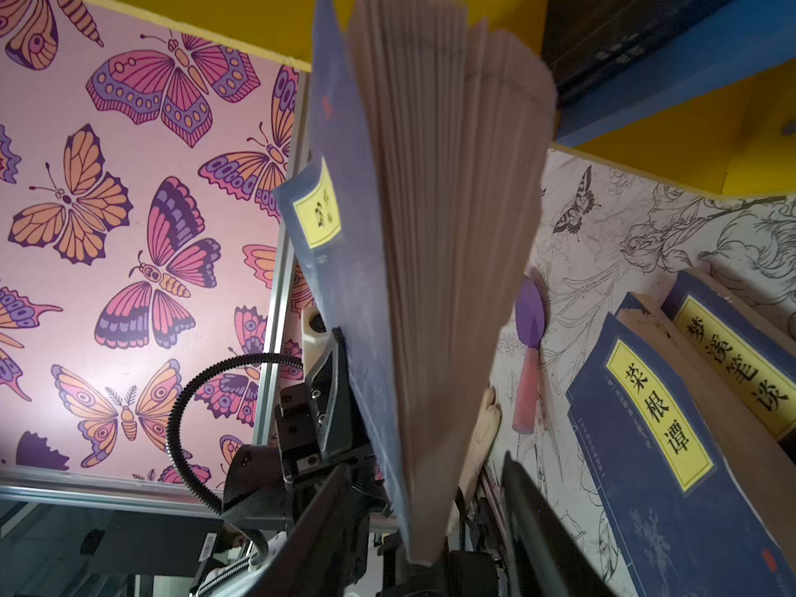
Question: For the yellow label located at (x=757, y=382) to reach the navy book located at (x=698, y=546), which vertical direction in the image does it need to move?
Answer: Down

Question: Which side should the gripper move toward to increase its distance from the navy book?
Answer: Left

